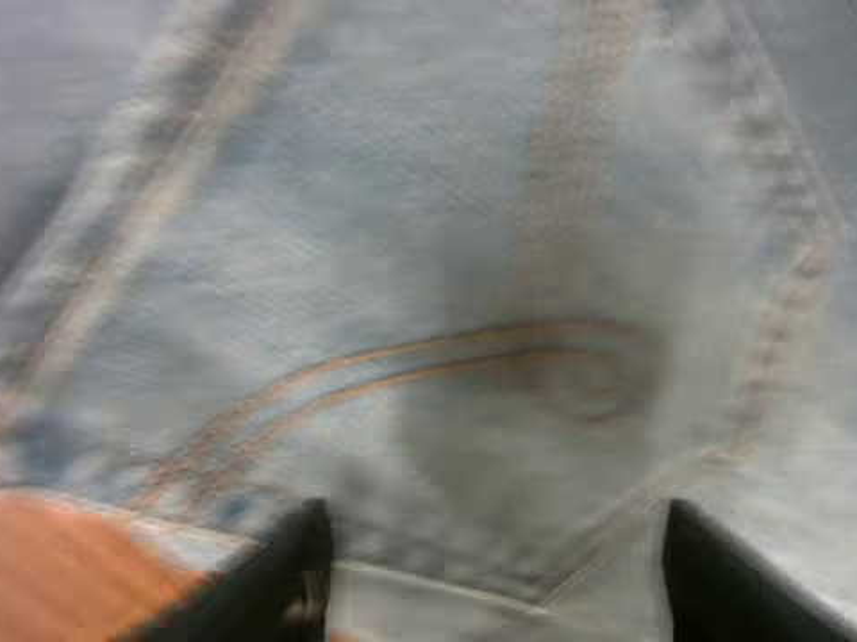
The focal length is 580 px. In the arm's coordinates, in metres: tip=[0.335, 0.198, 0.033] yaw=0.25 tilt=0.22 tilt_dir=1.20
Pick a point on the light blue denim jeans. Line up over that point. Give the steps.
Light blue denim jeans: at (520, 268)
Going straight down, the gripper lands at: (474, 410)
Offset right in the picture: about 0.010 m
Offset up in the picture: about 0.035 m
Picture right, in the arm's axes = (cos(yaw), sin(yaw)) = (cos(0.25), sin(0.25)) = (0.969, 0.247)
Picture up, in the arm's axes = (-sin(yaw), cos(yaw)) = (-0.247, 0.969)
Move = offset right * picture right + offset up * picture up = 0.010 * (0.969, 0.247) + 0.035 * (-0.247, 0.969) = (0.001, 0.036) m
New position = tip + move = (0.335, 0.198) + (0.001, 0.036) = (0.336, 0.234) m
Distance to move = sqrt(0.001^2 + 0.036^2) = 0.036 m
Lined up already (within 0.02 m)? 0.036 >= 0.02, so no
